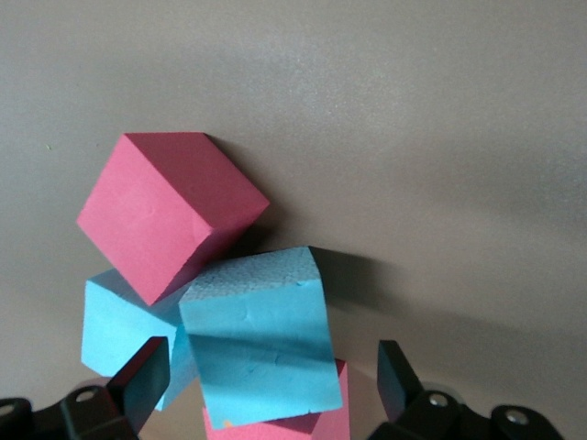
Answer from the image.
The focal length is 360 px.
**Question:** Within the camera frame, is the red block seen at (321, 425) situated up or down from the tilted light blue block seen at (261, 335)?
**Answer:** down

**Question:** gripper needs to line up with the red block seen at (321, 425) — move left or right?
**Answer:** right

